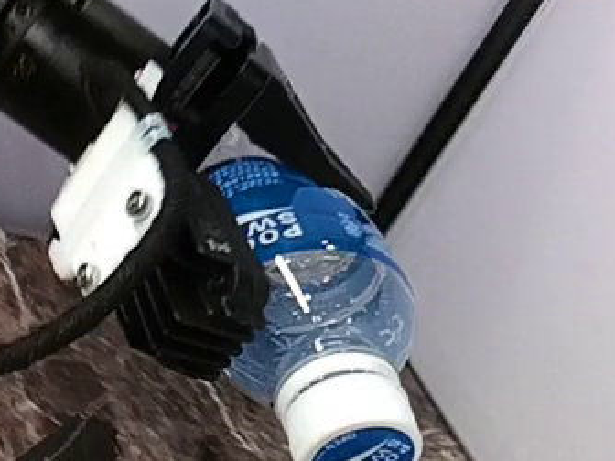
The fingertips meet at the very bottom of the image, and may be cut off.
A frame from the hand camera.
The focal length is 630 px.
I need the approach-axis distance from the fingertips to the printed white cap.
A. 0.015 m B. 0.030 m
B. 0.030 m
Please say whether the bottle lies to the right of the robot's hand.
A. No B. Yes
A. No
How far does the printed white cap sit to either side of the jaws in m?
0.009 m to the left
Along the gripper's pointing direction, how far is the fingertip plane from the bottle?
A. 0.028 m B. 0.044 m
B. 0.044 m
